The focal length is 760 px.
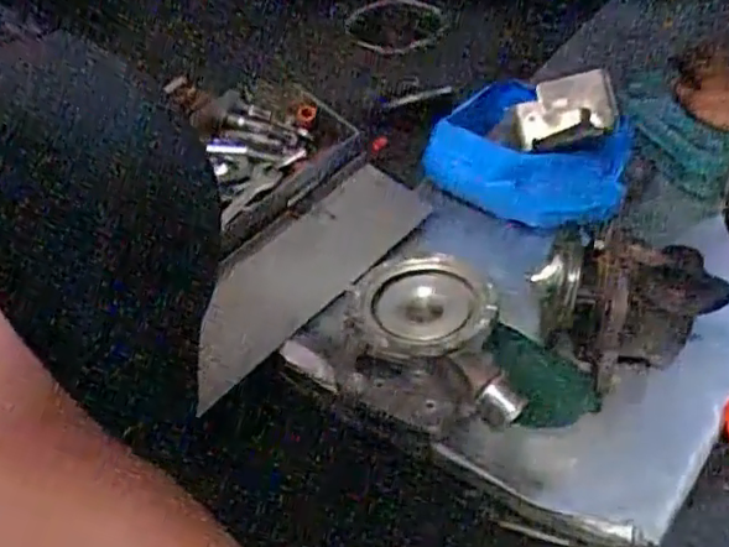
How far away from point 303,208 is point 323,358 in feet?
0.664

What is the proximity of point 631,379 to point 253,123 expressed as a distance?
1.715 ft

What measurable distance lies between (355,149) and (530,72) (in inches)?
8.36

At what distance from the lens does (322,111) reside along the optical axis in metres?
0.852

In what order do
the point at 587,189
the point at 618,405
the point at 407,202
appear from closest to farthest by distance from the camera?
the point at 618,405 < the point at 587,189 < the point at 407,202

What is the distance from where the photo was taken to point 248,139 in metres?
0.935

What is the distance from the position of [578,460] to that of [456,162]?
0.350 metres

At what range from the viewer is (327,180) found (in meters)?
0.873

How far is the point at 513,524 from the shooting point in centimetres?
60.0

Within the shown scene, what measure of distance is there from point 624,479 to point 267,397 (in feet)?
1.011

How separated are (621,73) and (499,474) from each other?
40.8 cm

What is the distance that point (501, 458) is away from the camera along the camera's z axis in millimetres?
636

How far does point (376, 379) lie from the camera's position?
0.629 m

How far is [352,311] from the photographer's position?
69.1cm

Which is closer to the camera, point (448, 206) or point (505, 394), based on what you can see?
point (505, 394)

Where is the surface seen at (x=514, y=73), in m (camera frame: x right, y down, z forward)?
(0.156, -0.208, 0.788)

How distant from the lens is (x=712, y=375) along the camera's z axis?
0.685 metres

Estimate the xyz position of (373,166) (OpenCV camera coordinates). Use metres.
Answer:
(0.010, -0.122, 0.861)

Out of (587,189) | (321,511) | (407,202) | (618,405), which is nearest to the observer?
(321,511)

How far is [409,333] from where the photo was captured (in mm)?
674

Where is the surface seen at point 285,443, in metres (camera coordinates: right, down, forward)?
(-0.065, 0.140, 0.620)

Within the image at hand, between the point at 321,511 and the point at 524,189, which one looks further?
the point at 524,189

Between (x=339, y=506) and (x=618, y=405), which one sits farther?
(x=618, y=405)
